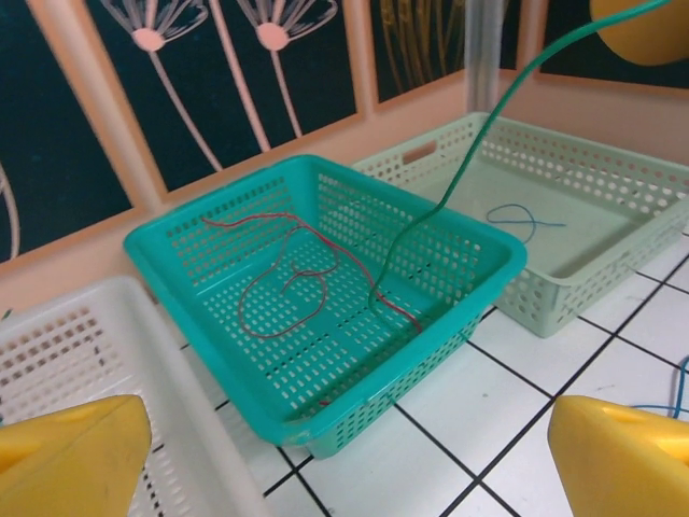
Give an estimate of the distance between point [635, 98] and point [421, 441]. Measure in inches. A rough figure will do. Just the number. 23
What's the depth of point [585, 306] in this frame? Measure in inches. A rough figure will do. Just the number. 16
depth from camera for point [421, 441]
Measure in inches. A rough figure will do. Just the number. 14
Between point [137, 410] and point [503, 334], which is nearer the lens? point [137, 410]
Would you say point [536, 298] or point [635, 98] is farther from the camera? point [635, 98]
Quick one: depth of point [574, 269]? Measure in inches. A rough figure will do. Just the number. 19
